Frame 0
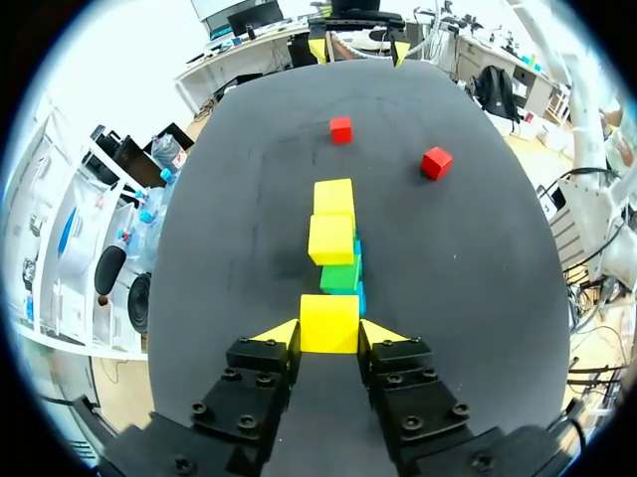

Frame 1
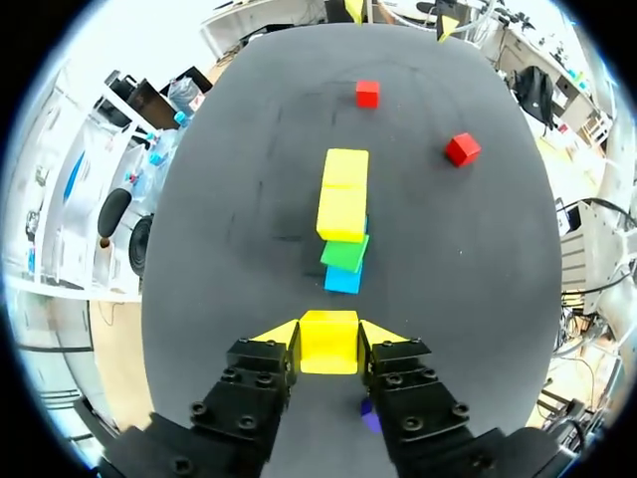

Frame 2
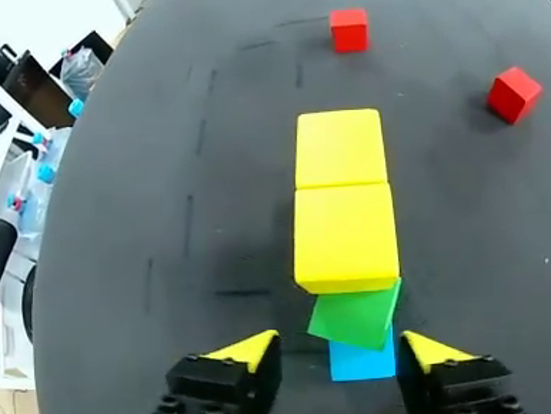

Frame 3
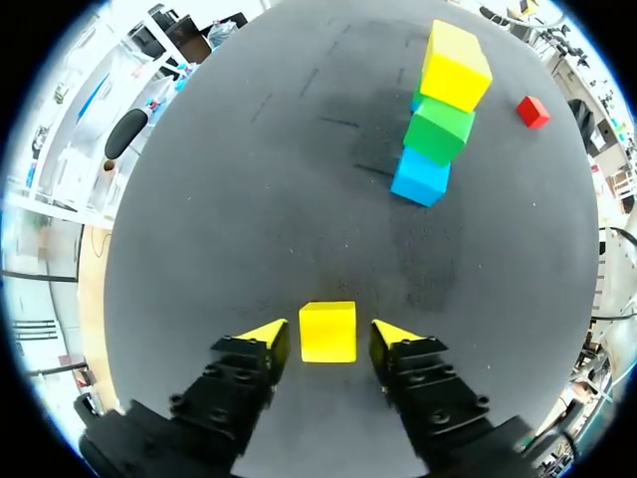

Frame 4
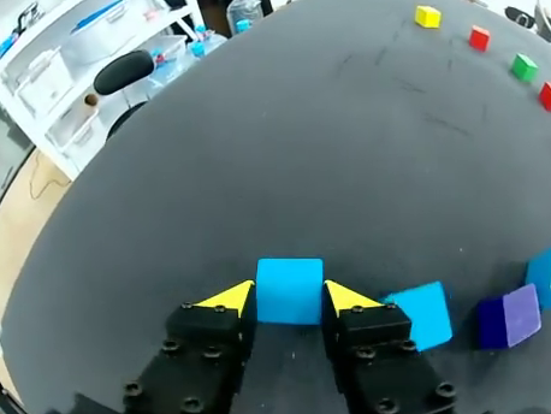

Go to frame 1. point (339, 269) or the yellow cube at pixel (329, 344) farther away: point (339, 269)
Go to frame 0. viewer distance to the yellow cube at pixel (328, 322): 0.101 metres
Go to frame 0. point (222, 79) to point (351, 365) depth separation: 1.863 metres
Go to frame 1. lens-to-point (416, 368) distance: 0.068 metres
